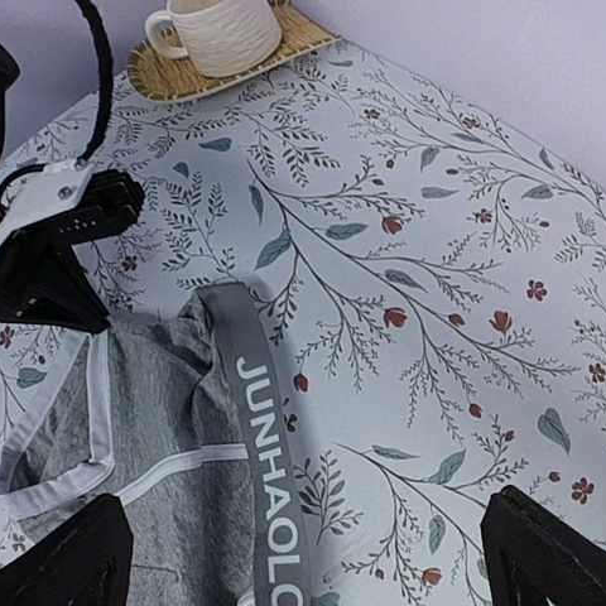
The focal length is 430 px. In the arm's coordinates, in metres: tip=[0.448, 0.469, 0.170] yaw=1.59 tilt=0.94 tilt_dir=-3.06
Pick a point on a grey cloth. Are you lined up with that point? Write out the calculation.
Grey cloth: pixel (205, 527)
Spot straight below the gripper: (329, 515)
Gap right in the picture ≈ -0.073 m
Gap up in the picture ≈ -0.009 m
Picture right, in the arm's axes = (cos(yaw), sin(yaw)) = (cos(1.59), sin(1.59)) = (-0.019, 1.000)
Picture up, in the arm's axes = (-sin(yaw), cos(yaw)) = (-1.000, -0.019)
Move = gap right × picture right + gap up × picture up = -0.073 × (-0.019, 1.000) + (-0.009) × (-1.000, -0.019) = (0.010, -0.073) m
Goal = tip + move = (0.448, 0.469) + (0.010, -0.073) = (0.458, 0.396) m
Length of the move = √(0.010² + (-0.073)²) = 0.074 m
Lined up (within 0.02 m)? 0.074 ≥ 0.02, so no
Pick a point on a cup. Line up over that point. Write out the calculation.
Cup: pixel (227, 37)
Spot straight below the gripper: (329, 515)
Gap right in the picture ≈ -0.072 m
Gap up in the picture ≈ 0.384 m
Picture right, in the arm's axes = (cos(yaw), sin(yaw)) = (cos(1.59), sin(1.59)) = (-0.019, 1.000)
Picture up, in the arm's axes = (-sin(yaw), cos(yaw)) = (-1.000, -0.019)
Move = gap right × picture right + gap up × picture up = -0.072 × (-0.019, 1.000) + 0.384 × (-1.000, -0.019) = (-0.383, -0.079) m
Goal = tip + move = (0.448, 0.469) + (-0.383, -0.079) = (0.065, 0.390) m
Length of the move = √((-0.383)² + (-0.079)²) = 0.391 m
Lined up to begin with (within 0.02 m)? 0.391 ≥ 0.02, so no
